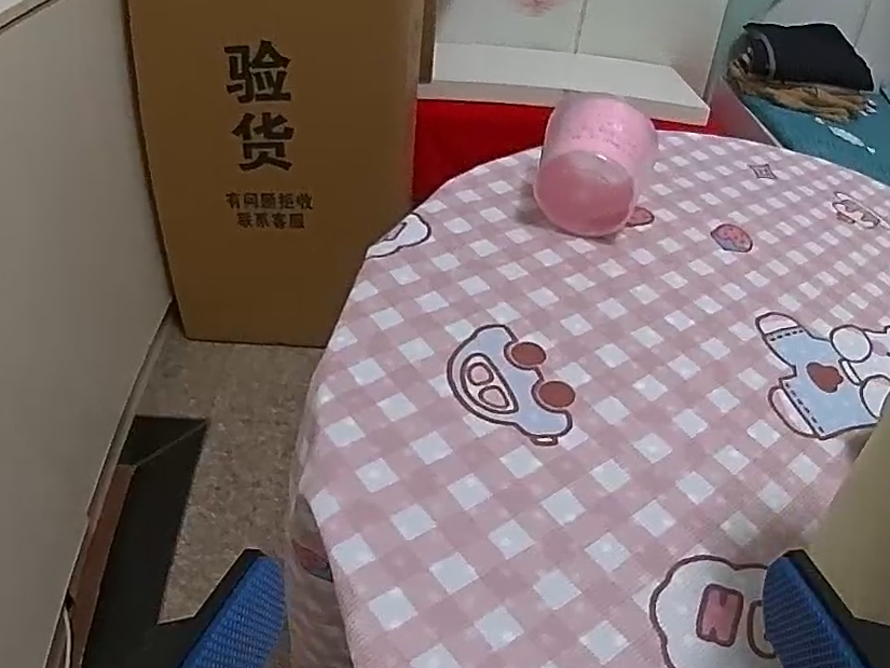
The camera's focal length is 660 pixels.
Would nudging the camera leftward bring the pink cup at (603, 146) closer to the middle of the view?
No.
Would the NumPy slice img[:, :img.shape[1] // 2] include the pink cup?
No.
